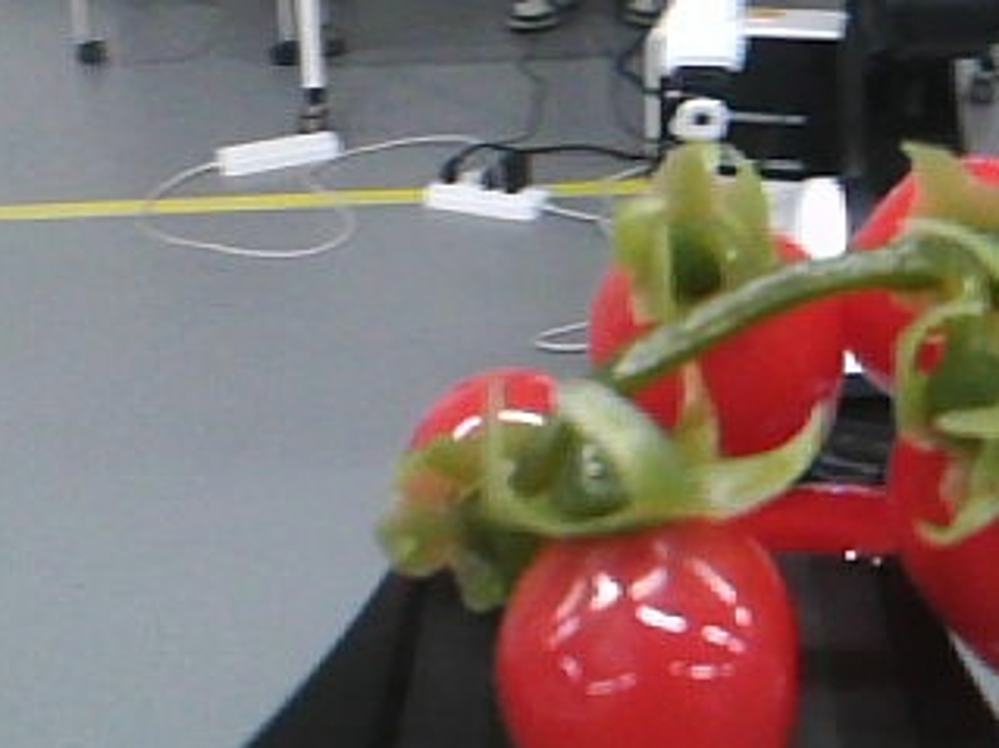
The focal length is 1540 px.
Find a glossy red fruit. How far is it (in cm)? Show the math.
Pixel: (646, 646)
Edges: (512, 735), (787, 735)
Apparent size = 787 - 512 = 275 px
True size ≈ 1.7 cm
Distance = focal length × true size / apparent size = 1540 × 1.7 / 275 = 9.5 cm
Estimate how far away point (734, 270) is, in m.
0.110
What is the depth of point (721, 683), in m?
0.092
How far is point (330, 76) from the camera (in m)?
3.487
